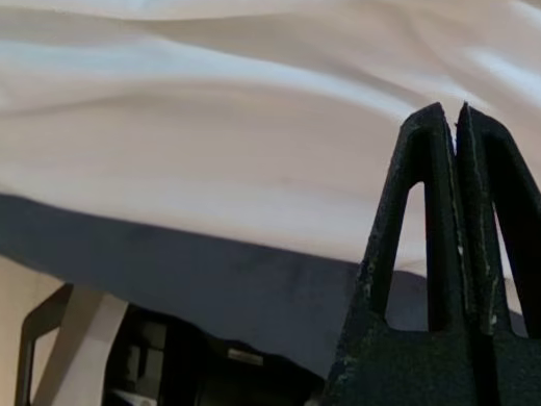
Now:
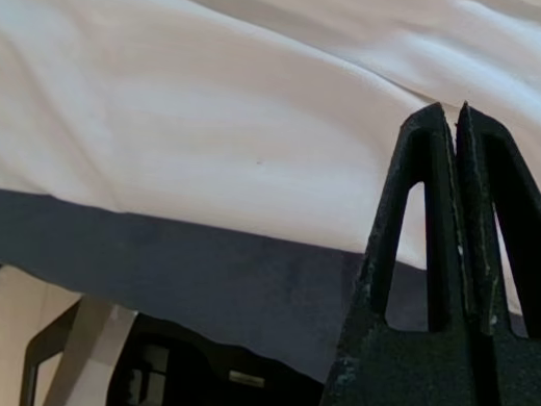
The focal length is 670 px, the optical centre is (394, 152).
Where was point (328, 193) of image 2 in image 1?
[333, 205]
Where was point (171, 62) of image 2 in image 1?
[166, 54]
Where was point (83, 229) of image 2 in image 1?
[77, 225]
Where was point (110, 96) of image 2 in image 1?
[102, 88]
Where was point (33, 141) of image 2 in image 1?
[21, 135]
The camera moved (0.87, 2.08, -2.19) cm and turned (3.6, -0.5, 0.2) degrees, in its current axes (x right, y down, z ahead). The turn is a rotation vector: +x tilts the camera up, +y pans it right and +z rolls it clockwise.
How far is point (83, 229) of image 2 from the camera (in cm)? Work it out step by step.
In image 1: (77, 225)
Lens distortion: small
Without the rotation = (77, 225) rotated by (-3.6, 0.5, -0.2) degrees = (82, 269)
Disparity in y = 269 - 229 = 40 px
Pixels from centre = 269 - 152 = 117 px
Depth = (focal length × move down - pixels from centre × move ahead) / disparity = (670 × 2.08 - 117 × (-2.19)) / 40 = (1393.6 - (-256.23)) / 40 = 1649.83 / 40 = 41.2 cm
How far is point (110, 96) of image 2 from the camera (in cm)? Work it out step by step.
In image 1: (102, 88)
Lens distortion: small
Without the rotation = (102, 88) rotated by (-3.6, 0.5, -0.2) degrees = (110, 131)
Disparity in y = 131 - 96 = 35 px
Pixels from centre = 131 - 152 = -21 px
Depth = (focal length × move down - pixels from centre × move ahead) / disparity = (670 × 2.08 - (-21) × (-2.19)) / 35 = (1393.6 - 45.99) / 35 = 1347.61 / 35 = 38.5 cm
